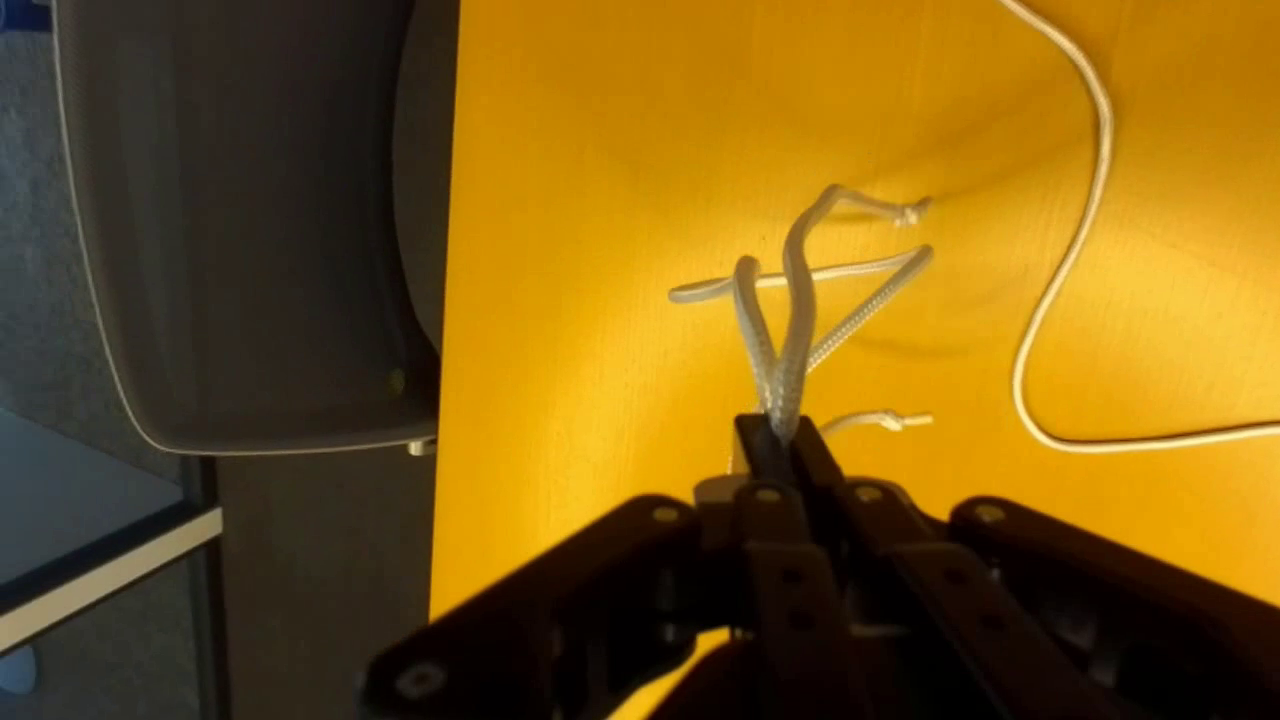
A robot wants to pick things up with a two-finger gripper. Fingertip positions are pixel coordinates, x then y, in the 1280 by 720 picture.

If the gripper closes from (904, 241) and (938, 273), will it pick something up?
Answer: Yes

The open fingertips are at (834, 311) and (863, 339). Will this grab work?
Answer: Yes

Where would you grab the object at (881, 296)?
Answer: [[870, 273], [905, 306]]

